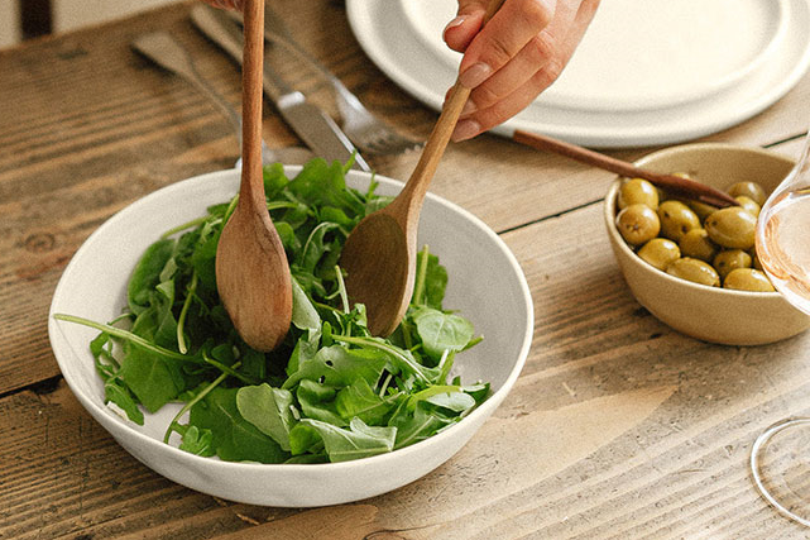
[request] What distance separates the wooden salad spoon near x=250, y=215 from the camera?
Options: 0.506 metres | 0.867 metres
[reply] 0.867 metres
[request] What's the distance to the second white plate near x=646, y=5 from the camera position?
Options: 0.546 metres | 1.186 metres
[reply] 1.186 metres
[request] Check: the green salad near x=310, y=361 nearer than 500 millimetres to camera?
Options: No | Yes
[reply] No
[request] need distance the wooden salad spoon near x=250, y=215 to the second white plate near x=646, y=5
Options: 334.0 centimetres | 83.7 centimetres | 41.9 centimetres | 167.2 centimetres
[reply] 41.9 centimetres
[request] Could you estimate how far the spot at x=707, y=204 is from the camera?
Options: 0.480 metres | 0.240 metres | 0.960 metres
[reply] 0.960 metres
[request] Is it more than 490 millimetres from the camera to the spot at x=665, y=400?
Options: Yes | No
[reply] Yes
